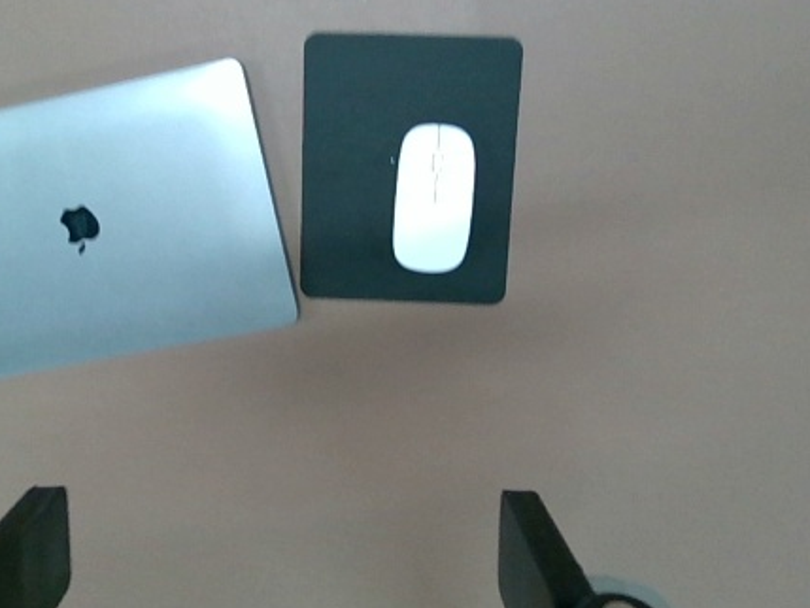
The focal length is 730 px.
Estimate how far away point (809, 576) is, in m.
0.61
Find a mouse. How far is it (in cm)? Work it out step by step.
Pixel: (433, 193)
Opposite edges: (429, 273), (439, 122)
Size in the image = sqrt((439 - 429)**2 + (273 - 122)**2) = 151 px
Actual size ~ 11.7 cm
Depth = focal length * actual size / size in the image = 730 * 11.7 / 151 = 56.6 cm
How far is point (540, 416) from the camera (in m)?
0.59
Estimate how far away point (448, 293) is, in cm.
57.8
